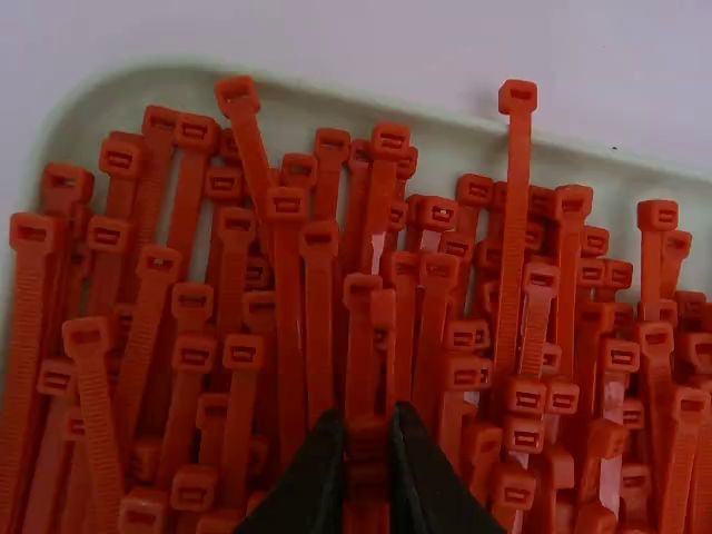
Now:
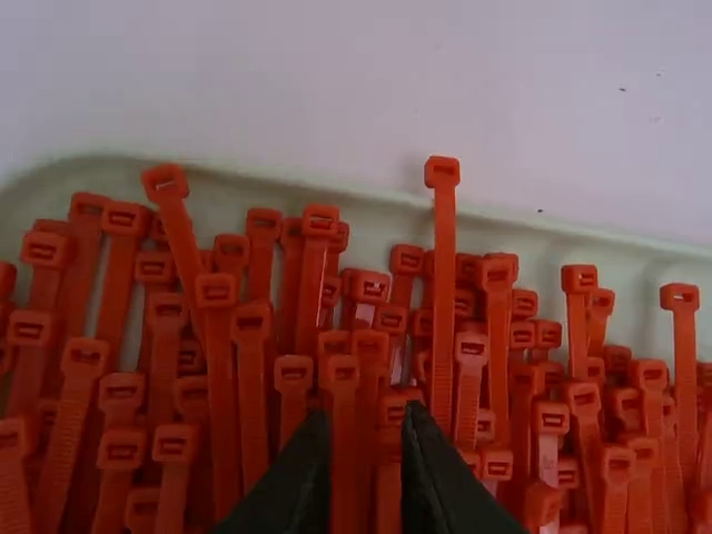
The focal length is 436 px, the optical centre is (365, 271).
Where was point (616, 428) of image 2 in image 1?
[687, 372]
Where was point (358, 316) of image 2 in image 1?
[423, 243]
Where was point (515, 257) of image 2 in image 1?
[590, 190]
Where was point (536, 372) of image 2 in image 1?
[606, 309]
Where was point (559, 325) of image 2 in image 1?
[629, 265]
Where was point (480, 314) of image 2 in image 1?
[548, 247]
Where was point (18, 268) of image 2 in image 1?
[95, 176]
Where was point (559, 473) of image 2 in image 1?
[623, 412]
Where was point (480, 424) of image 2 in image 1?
[545, 357]
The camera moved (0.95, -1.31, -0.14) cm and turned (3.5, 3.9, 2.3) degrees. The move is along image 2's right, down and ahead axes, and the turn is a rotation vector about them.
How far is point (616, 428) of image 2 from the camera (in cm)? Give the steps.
Match in image 1: (687, 372)
Lens distortion: small
Without the rotation = (687, 372) rotated by (-3.5, -3.9, -2.3) degrees = (652, 383)
Disparity in y = 383 - 428 = -45 px
Pixels from centre = 383 - 271 = 112 px
Depth = (focal length * move down - pixels from centre * move ahead) / disparity = (436 * (-1.31) - 112 * (-0.14)) / (-45) = (-571.16 - (-15.68)) / (-45) = -555.48 / (-45) = 12.3 cm
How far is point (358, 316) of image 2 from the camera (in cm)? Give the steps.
Match in image 1: (423, 243)
Lens distortion: small
Without the rotation = (423, 243) rotated by (-3.5, -3.9, -2.3) degrees = (392, 268)
Disparity in y = 268 - 316 = -48 px
Pixels from centre = 268 - 271 = -3 px
Depth = (focal length * move down - pixels from centre * move ahead) / disparity = (436 * (-1.31) - (-3) * (-0.14)) / (-48) = (-571.16 - 0.42) / (-48) = -571.58 / (-48) = 11.9 cm
